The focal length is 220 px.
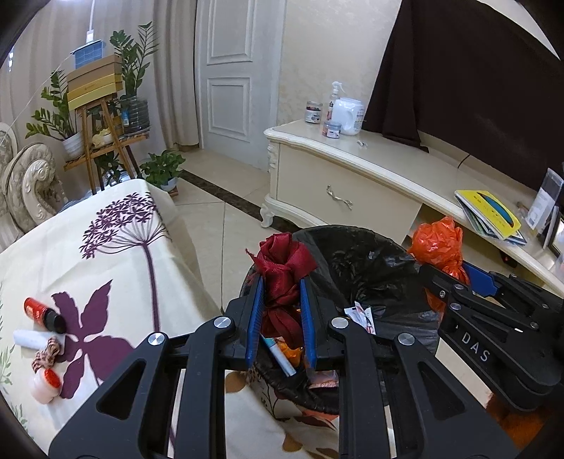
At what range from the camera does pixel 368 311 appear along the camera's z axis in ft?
1.039

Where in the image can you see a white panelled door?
(229,71)

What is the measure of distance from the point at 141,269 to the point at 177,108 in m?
1.996

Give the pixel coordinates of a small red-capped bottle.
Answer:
(48, 383)

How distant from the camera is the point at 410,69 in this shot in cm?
65.1

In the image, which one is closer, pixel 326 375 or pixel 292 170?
pixel 326 375

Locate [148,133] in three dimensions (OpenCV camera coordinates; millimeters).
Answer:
(-741, -521, 946)

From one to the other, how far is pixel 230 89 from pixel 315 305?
1.794 m

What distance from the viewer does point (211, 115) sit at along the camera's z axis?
1692 millimetres

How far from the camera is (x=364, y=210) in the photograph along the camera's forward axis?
760 millimetres

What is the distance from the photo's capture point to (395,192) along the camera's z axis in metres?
0.631

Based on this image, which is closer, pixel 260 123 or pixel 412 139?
pixel 412 139

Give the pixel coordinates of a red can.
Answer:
(37, 309)

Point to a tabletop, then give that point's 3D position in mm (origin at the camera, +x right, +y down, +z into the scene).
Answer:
[106, 247], at (-193, 21, 179)

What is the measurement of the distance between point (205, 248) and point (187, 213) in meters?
0.321

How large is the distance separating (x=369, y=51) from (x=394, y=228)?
3.072 feet

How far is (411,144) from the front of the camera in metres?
0.892

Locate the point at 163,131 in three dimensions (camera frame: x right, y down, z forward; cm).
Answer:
(-110.4, -88.8, 164.1)

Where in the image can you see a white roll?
(30, 340)

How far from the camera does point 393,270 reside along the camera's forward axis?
31.7cm

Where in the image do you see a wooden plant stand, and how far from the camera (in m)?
(110, 149), 0.848 m

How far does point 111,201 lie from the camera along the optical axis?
23.9cm

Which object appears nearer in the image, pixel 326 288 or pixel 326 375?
pixel 326 375
